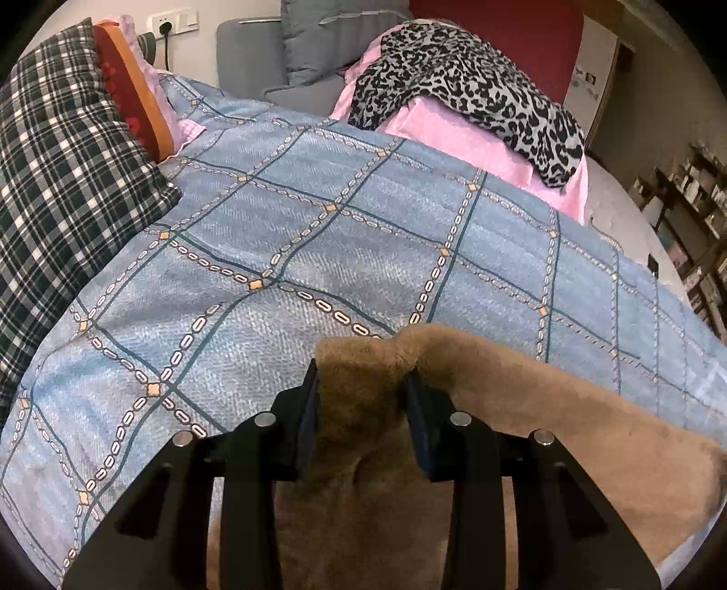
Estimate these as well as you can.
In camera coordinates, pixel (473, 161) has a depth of sixty-one centimetres.
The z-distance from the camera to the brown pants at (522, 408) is fourteen centimetres.
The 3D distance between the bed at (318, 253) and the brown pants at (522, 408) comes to twenty-one centimetres.
